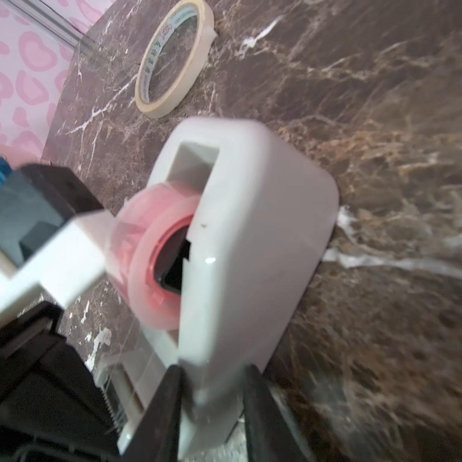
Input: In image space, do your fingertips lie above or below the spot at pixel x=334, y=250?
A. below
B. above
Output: A. below
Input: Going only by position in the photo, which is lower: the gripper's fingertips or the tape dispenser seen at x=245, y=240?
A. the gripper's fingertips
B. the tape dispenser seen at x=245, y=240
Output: A. the gripper's fingertips
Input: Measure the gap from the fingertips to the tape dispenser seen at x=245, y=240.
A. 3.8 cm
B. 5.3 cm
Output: B. 5.3 cm
